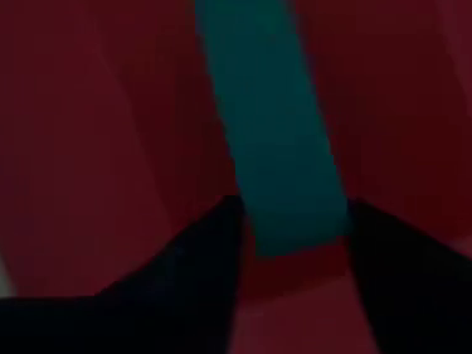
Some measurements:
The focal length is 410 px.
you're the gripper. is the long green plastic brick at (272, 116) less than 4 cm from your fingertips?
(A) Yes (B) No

A

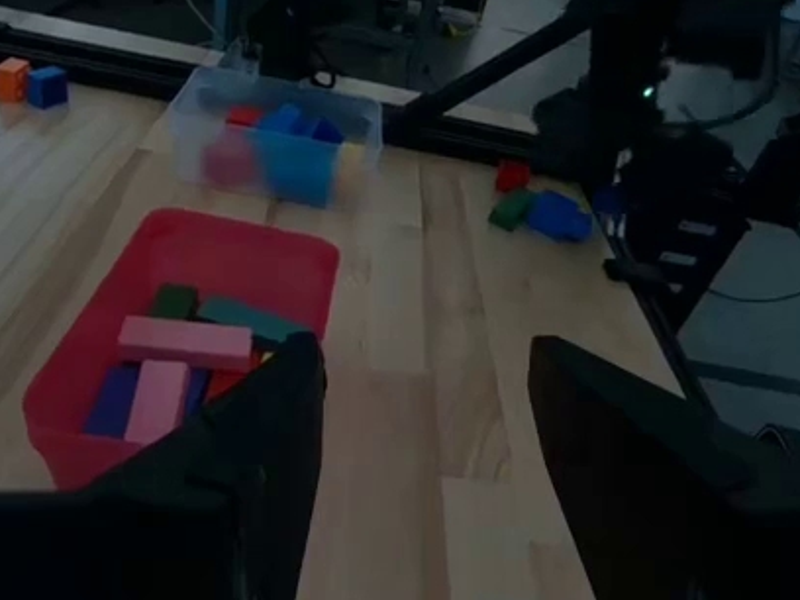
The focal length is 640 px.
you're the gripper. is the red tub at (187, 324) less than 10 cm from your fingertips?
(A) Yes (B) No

B

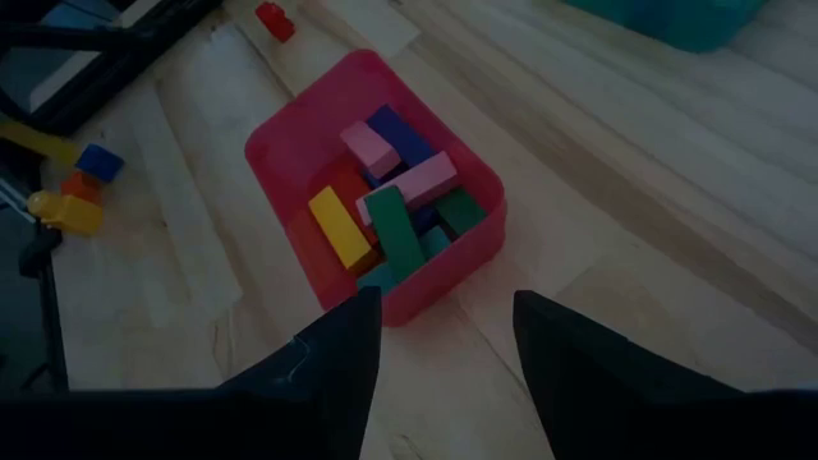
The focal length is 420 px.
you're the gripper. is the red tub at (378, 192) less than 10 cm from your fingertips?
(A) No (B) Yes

A

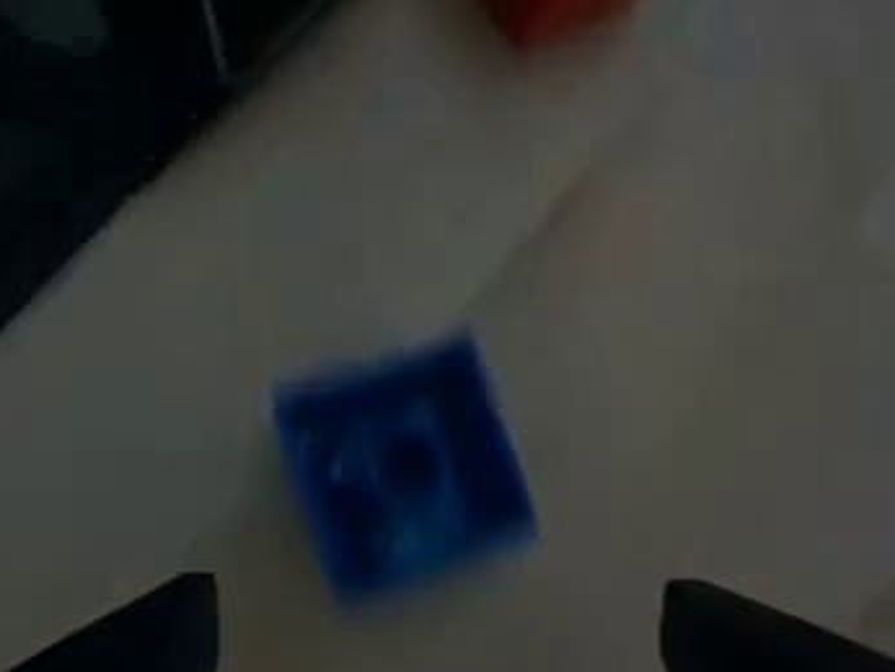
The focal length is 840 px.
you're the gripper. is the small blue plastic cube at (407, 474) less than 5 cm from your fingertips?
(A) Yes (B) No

A

